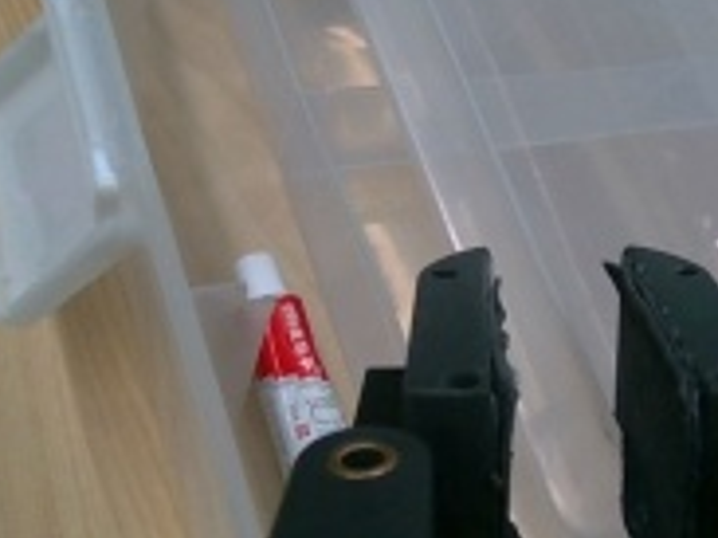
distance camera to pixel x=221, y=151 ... 32 cm
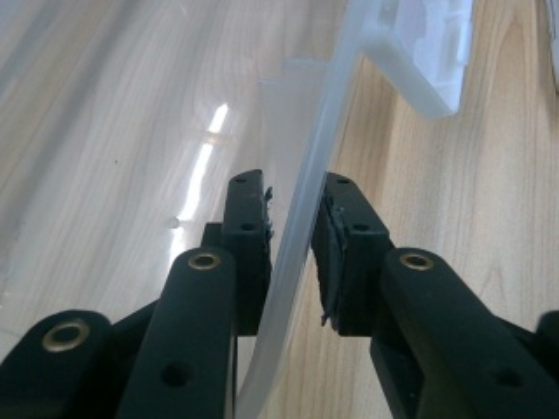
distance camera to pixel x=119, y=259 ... 18 cm
